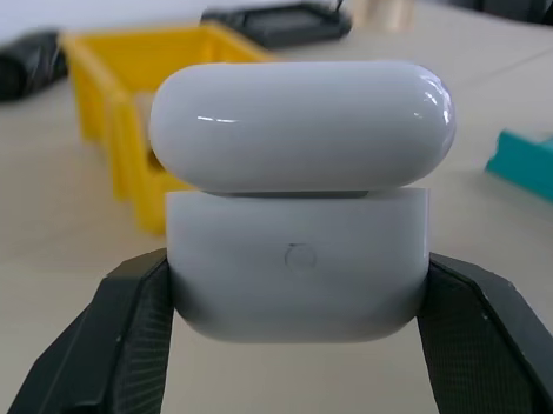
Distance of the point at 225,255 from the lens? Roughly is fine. The camera is 86 mm from the point at 225,255.
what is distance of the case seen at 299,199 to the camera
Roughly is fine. That's 85 mm.
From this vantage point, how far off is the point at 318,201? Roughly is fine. Its depth is about 85 mm.
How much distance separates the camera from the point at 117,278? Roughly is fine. 79 mm.
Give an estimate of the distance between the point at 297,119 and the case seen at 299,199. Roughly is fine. About 15 mm.
